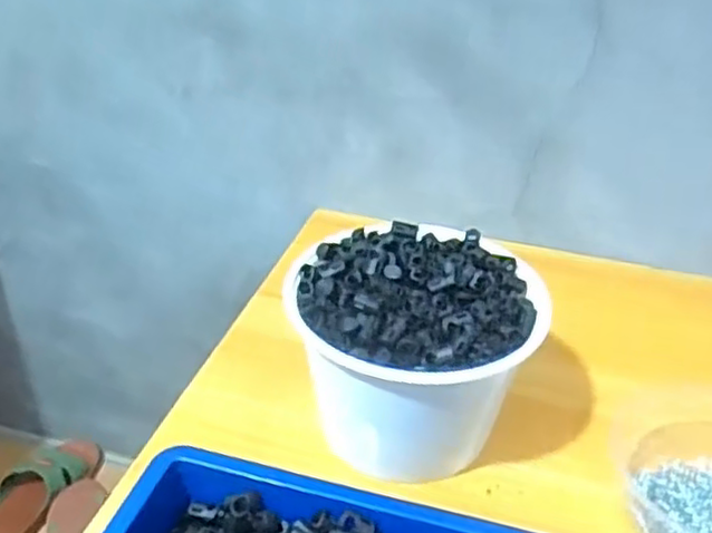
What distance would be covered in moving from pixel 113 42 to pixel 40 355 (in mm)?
499

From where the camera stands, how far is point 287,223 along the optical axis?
0.824 metres

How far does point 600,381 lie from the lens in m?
0.587

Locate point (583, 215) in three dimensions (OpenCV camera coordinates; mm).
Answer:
(225, -50, 745)

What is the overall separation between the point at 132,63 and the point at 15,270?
357mm

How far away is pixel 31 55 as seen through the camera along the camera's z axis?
0.810 m

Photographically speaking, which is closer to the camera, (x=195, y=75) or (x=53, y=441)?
(x=195, y=75)

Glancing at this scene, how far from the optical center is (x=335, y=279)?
0.487 meters

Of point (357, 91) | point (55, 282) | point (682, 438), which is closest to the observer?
point (682, 438)

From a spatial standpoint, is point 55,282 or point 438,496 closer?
point 438,496

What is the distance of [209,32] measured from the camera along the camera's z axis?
2.451ft

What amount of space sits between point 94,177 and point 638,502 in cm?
68.5

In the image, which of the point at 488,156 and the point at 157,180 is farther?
the point at 157,180

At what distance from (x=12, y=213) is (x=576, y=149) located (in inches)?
26.79

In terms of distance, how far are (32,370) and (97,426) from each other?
0.133 m

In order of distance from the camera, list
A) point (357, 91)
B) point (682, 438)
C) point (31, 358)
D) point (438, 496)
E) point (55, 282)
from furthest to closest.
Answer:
1. point (31, 358)
2. point (55, 282)
3. point (357, 91)
4. point (682, 438)
5. point (438, 496)

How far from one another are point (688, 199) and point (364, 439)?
1.335 feet

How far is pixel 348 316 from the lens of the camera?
459 millimetres

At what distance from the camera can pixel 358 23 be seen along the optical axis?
2.251ft

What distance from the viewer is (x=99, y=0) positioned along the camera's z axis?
2.480 feet

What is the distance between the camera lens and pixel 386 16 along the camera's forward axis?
669 millimetres

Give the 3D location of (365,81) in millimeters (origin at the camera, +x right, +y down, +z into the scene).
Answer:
(9, -175, 713)

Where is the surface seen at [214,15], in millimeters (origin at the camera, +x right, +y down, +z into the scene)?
(-138, -246, 734)
